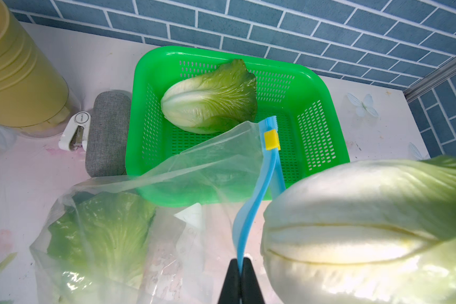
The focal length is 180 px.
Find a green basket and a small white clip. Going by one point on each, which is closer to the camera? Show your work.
Green basket: pixel (308, 81), depth ~ 37.5 cm
Small white clip: pixel (75, 130), depth ~ 30.2 cm
Depths: 30.2 < 37.5
Closer: small white clip
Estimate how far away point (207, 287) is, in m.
0.284
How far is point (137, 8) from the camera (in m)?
0.365
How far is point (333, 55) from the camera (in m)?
0.493
